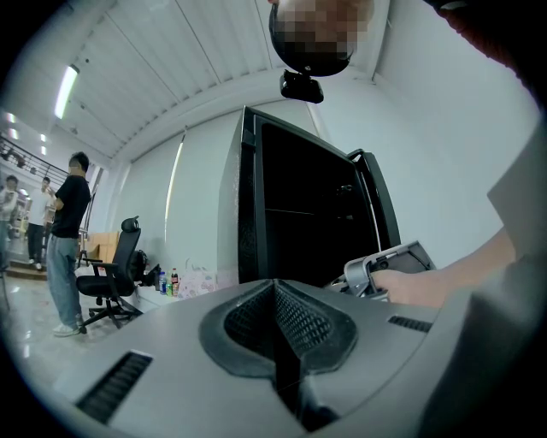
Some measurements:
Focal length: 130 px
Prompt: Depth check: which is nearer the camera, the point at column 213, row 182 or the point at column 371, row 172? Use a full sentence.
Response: In the comparison between the point at column 213, row 182 and the point at column 371, row 172, the closer to the camera is the point at column 371, row 172.

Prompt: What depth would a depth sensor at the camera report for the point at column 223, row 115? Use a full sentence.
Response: From where the picture was taken, the point at column 223, row 115 is about 160 cm away.

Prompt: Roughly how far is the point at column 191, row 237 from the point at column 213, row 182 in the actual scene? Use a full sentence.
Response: Taking depth into account, the point at column 191, row 237 and the point at column 213, row 182 are 62 cm apart.

